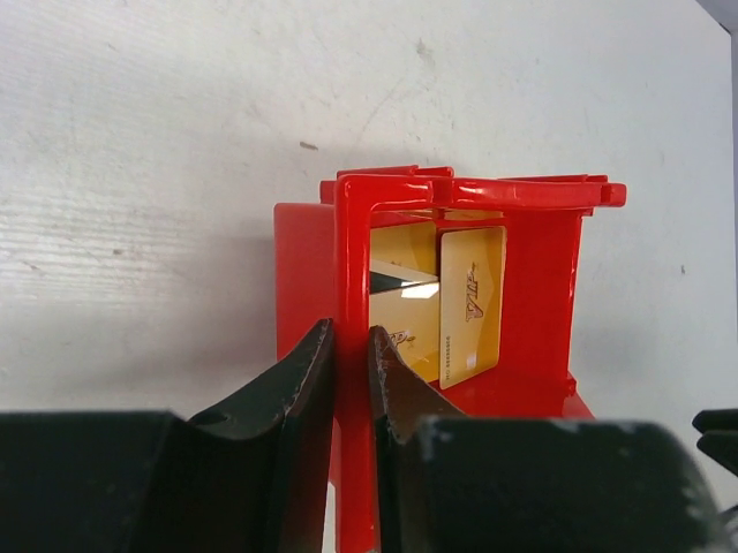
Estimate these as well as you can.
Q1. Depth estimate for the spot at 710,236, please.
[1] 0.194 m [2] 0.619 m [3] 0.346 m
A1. [2]

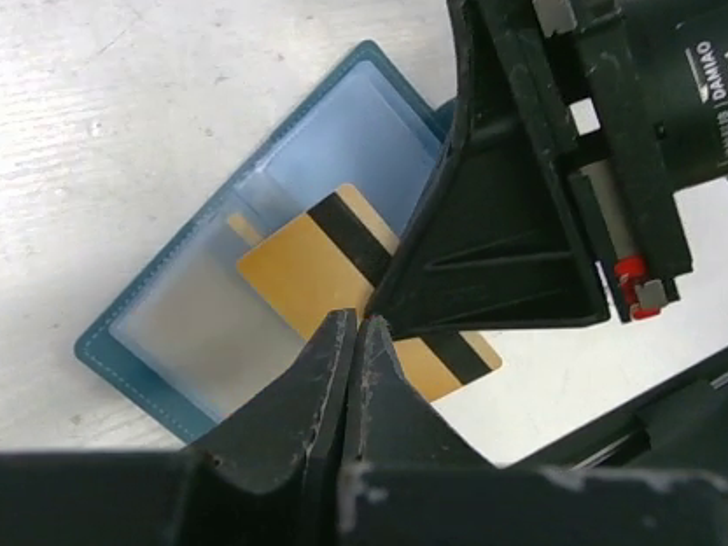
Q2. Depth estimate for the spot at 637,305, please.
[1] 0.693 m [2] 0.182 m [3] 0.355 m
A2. [2]

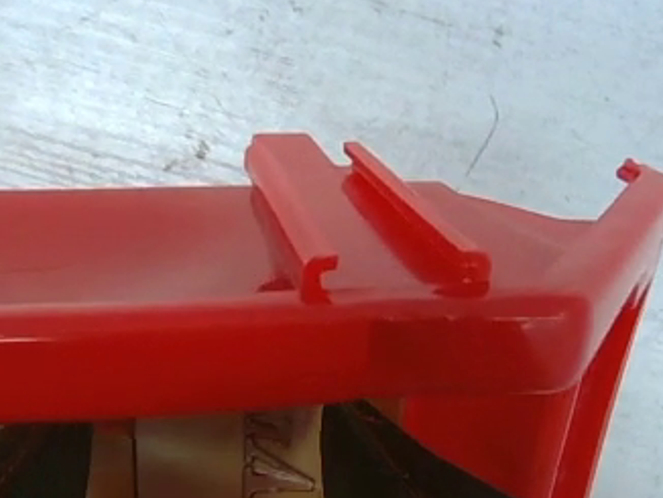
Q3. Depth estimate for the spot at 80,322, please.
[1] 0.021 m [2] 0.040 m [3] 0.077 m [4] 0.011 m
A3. [3]

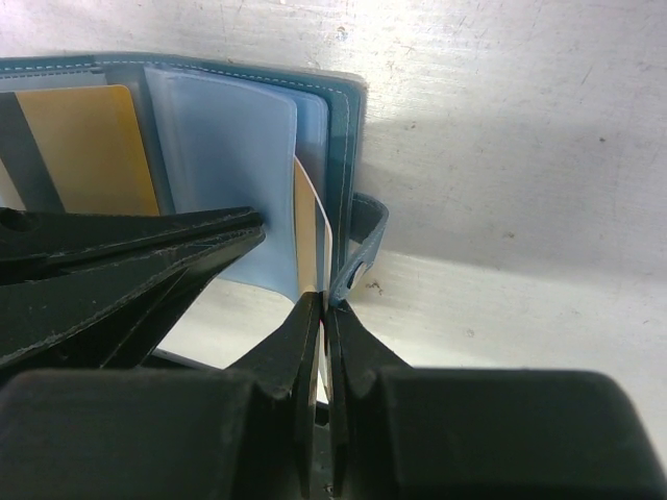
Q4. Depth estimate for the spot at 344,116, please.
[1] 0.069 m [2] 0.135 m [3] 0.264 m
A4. [2]

